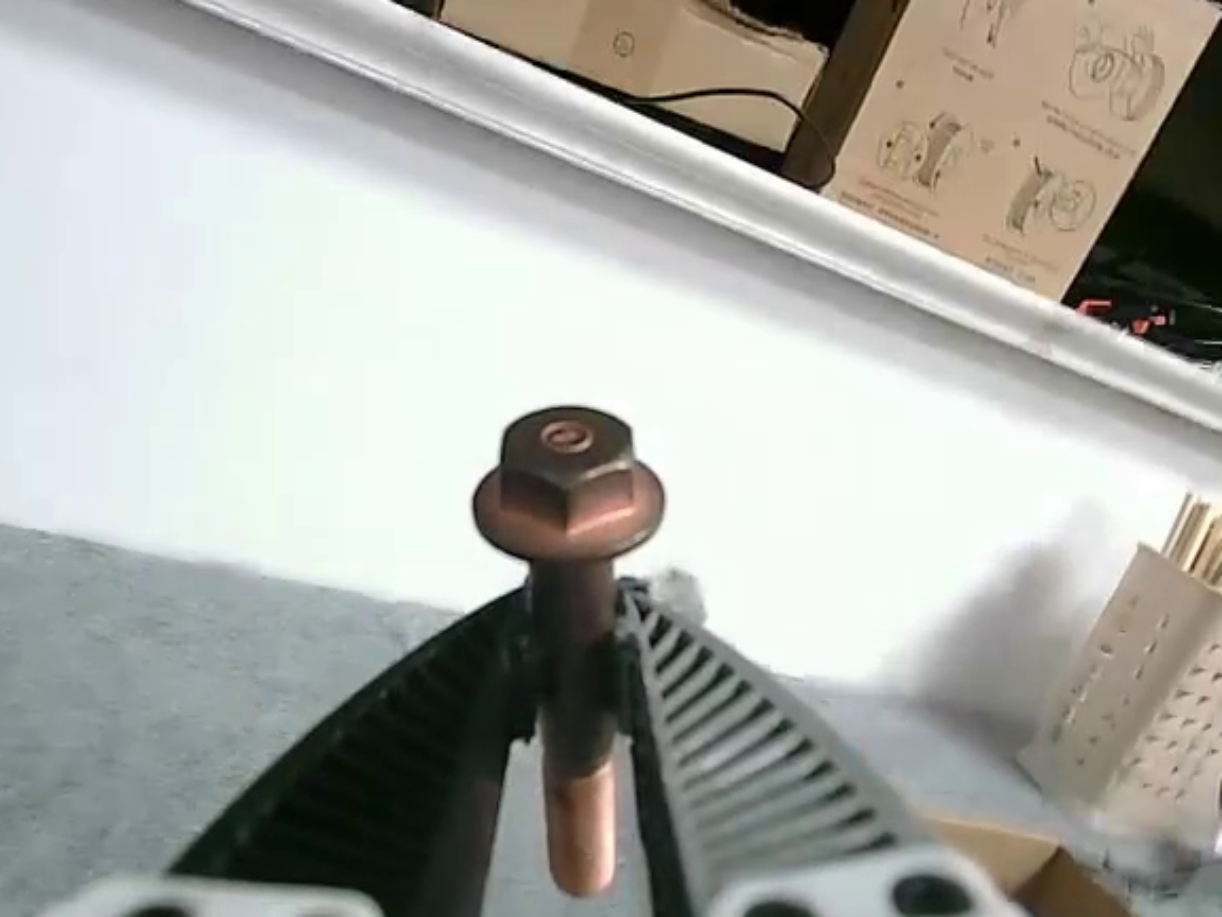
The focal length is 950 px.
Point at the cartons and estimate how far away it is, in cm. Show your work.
Location: (991, 100)
Edge pixels: (851, 14), (1143, 156)
Size in the image = √((1143 - 851)² + (156 - 14)²) = 325 px
Real size ≈ 16.7 cm
Depth = focal length · real size / size in the image = 950 · 16.7 / 325 = 48.8 cm
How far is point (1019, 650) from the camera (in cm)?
63.6
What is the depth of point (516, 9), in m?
0.44
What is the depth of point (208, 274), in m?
0.41
